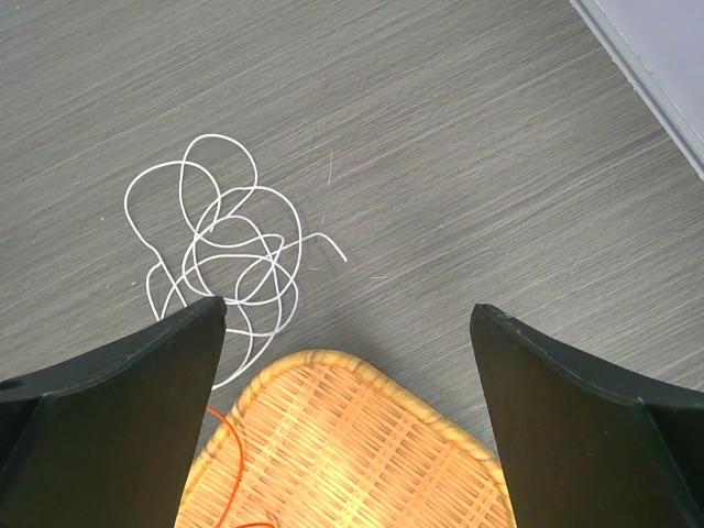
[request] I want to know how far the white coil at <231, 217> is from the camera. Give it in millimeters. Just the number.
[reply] 304
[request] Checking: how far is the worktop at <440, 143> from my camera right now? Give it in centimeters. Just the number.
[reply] 33.2
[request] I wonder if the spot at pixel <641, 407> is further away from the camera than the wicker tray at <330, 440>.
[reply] No.
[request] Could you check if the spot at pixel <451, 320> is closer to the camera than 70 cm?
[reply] Yes.
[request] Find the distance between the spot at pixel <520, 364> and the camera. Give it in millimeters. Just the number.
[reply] 107
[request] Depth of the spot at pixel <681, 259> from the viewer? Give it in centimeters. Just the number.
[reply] 29.5
